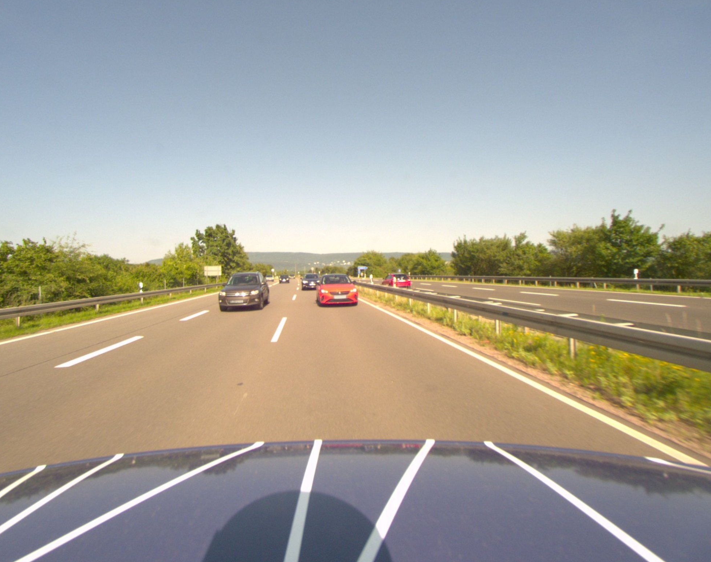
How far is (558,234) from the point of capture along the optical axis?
30.7 m

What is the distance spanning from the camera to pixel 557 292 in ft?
73.9

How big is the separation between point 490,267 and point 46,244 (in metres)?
41.4

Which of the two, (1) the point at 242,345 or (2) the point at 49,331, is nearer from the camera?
(1) the point at 242,345

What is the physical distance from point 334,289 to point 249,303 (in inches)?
177

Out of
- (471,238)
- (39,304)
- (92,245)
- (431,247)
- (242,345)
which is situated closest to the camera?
(242,345)

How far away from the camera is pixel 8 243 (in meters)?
13.4

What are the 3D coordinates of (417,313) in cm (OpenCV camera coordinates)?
(213, 116, 1224)

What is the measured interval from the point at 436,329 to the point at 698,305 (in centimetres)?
1281

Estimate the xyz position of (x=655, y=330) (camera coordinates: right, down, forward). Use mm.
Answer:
(8110, 1337, 10172)

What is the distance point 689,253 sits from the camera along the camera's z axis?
73.0ft

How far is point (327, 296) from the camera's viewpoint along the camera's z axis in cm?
1595

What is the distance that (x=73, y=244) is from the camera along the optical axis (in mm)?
14222

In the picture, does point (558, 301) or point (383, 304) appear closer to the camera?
point (383, 304)

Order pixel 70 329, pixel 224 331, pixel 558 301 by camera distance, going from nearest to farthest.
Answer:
pixel 224 331 < pixel 70 329 < pixel 558 301

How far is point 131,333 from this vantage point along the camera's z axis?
9413 mm

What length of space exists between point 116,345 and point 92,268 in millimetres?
12486

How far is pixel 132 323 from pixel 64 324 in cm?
244

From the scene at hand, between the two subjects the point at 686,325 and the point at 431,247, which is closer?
the point at 686,325

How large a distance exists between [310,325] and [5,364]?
718cm

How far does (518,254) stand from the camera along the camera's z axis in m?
37.2

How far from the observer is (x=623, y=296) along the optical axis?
18991mm

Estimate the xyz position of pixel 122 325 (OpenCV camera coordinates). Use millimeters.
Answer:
(-8442, 1620, 11083)
